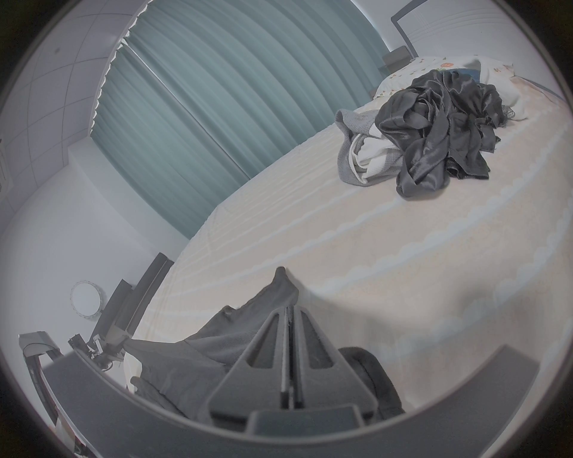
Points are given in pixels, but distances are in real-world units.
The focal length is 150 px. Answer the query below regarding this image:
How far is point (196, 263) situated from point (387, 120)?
2.300ft

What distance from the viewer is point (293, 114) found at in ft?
3.631

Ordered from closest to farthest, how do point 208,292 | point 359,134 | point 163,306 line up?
point 359,134, point 208,292, point 163,306

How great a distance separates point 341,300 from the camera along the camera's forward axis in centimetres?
14.1

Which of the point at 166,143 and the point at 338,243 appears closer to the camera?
the point at 338,243

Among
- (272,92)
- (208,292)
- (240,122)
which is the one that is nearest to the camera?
(208,292)

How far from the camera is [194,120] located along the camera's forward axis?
45.53 inches

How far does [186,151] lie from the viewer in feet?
4.437

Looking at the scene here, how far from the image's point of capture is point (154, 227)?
1.860 metres

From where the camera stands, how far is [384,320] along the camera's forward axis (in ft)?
0.339

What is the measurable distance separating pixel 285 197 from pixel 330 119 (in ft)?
3.699

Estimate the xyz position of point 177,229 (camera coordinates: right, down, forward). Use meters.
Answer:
(-1.702, -0.002, 2.125)

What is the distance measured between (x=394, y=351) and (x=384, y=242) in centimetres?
10.6

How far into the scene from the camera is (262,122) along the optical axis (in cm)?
116.5

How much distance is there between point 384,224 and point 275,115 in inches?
53.77

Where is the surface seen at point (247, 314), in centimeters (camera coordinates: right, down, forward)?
(-5.4, 11.9, 19.5)

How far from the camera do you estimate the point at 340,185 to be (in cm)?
28.6

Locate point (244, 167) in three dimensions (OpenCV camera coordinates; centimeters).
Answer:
(-40.7, -61.1, 143.3)

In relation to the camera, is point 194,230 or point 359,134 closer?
point 359,134

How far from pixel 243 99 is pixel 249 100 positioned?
64 mm

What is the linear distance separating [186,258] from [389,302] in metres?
0.932

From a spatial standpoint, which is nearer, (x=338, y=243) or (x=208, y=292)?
(x=338, y=243)

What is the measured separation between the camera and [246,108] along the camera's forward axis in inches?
43.14
